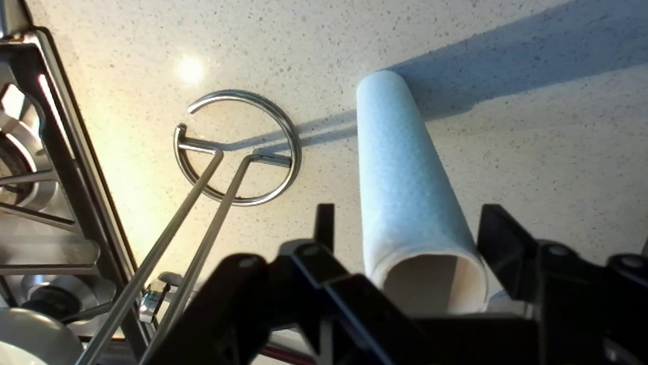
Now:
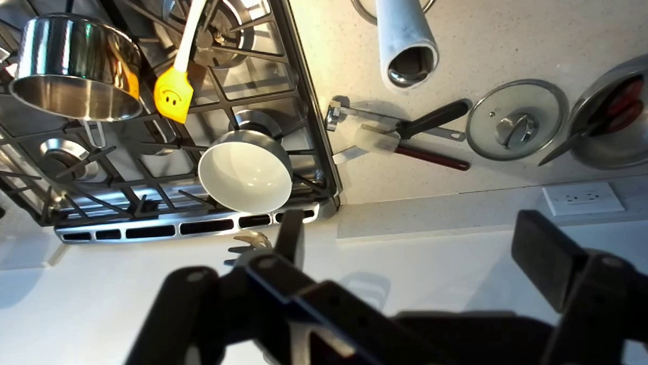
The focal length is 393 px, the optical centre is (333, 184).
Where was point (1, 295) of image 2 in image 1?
out of view
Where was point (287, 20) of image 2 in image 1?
[87, 176]
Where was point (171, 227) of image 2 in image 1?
out of view
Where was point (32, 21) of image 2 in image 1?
out of view
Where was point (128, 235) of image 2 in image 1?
out of view
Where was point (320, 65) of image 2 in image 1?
[142, 234]
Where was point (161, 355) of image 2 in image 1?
on the gripper
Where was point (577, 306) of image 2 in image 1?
on the gripper
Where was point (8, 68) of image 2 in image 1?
out of view
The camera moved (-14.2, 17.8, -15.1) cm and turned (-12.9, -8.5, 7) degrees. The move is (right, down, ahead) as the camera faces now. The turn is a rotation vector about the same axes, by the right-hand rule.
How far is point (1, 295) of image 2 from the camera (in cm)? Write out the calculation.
Same point in image 1: out of view, so can't triangulate
Depth by eye ≈ 97.3 cm
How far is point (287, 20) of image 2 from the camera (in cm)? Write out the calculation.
Same point in image 1: (87, 176)
Lens distortion: small
Without the rotation = (87, 176) rotated by (12.9, 8.5, -7) degrees = (153, 115)
Parallax in x = 153 - 287 = -134 px
Pixels from centre = 153 - 333 = -180 px
Depth = (focal length × move right - pixels from centre × move ahead) / parallax = (393 × (-14.2) - (-180) × (-15.1)) / (-134) = (-5580.6 - 2718) / (-134) = -8298.6 / (-134) = 61.9 cm
